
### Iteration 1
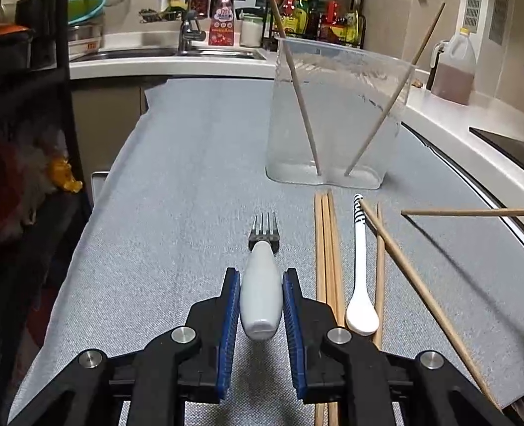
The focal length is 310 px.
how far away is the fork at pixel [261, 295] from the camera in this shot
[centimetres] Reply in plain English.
That's 11.5 centimeters.
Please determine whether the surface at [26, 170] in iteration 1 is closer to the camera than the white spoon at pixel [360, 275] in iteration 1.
No

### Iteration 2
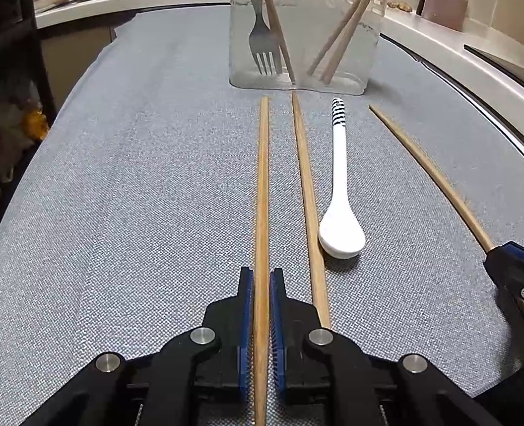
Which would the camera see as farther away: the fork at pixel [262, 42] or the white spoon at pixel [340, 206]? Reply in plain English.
It would be the fork.
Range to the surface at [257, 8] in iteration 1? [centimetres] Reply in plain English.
It's roughly 113.8 centimeters from the lens.
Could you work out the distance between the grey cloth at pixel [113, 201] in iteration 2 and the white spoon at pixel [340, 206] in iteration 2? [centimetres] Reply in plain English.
Around 12.5 centimeters.
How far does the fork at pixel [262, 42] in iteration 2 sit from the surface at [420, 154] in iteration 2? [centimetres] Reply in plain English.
About 17.0 centimeters apart.
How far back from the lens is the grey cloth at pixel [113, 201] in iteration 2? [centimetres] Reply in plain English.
The grey cloth at pixel [113, 201] in iteration 2 sits about 15.9 centimeters away.
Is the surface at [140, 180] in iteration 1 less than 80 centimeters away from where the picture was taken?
Yes
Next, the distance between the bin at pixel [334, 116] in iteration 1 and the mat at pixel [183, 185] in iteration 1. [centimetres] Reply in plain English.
Somewhere around 17.4 centimeters.
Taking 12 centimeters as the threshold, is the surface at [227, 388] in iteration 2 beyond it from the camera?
No
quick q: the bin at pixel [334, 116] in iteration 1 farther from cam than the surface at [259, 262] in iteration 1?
Yes
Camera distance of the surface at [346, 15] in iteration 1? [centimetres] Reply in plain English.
Close to 104.6 centimeters.
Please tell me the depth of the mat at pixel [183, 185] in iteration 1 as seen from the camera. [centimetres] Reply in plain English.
Roughly 31.0 centimeters from the viewpoint.
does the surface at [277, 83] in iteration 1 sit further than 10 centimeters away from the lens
Yes
